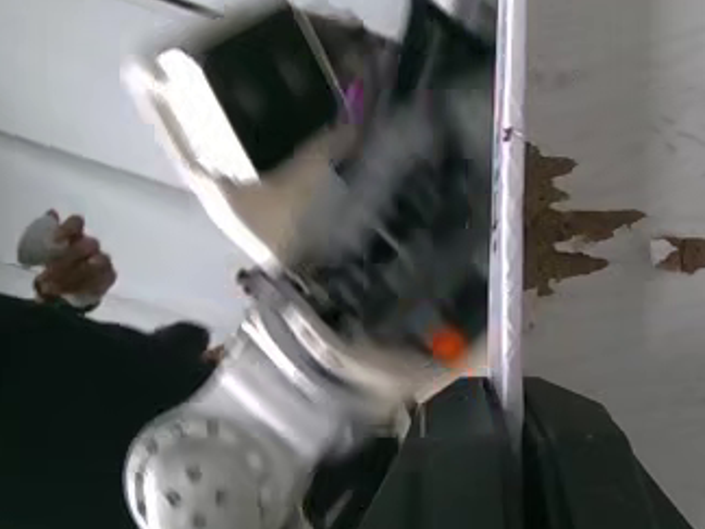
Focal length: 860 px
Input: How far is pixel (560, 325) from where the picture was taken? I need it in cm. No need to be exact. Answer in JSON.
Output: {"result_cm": 11}
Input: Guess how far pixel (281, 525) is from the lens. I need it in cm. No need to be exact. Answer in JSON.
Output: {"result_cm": 29}
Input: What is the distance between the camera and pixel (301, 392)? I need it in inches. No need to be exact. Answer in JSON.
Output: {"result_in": 11}
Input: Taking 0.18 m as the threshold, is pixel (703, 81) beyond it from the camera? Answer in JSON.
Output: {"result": false}
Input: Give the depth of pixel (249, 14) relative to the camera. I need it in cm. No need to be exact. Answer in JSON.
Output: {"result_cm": 23}
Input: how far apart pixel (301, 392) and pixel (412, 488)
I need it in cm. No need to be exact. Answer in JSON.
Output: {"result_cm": 21}
